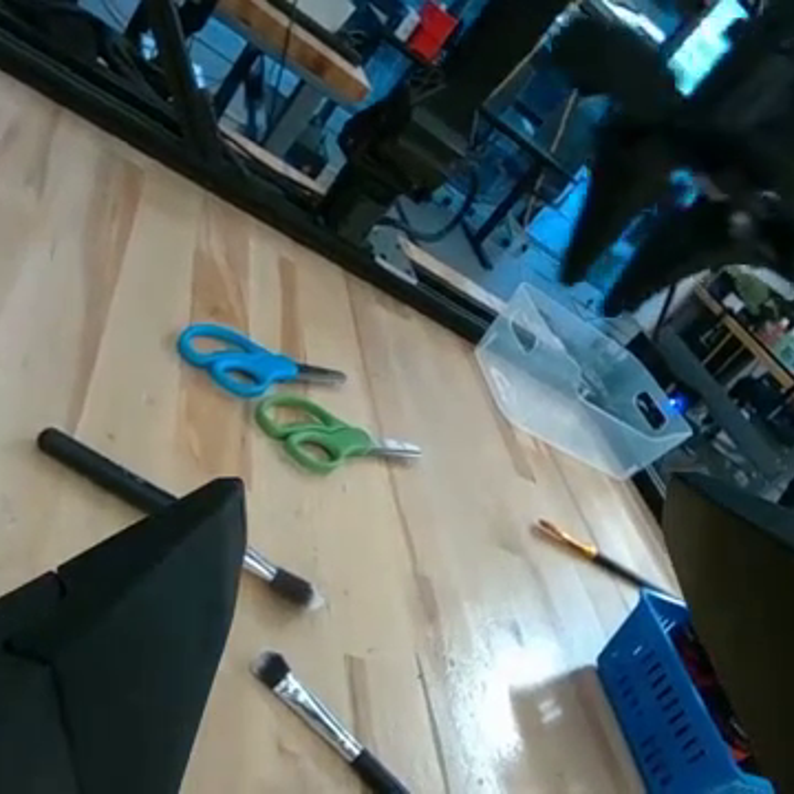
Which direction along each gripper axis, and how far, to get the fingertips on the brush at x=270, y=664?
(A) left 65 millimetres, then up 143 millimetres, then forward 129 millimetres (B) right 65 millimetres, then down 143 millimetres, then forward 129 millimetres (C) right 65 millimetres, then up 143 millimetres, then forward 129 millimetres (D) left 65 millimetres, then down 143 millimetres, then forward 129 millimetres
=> (D)
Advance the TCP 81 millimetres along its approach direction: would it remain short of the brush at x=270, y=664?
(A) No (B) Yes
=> (B)
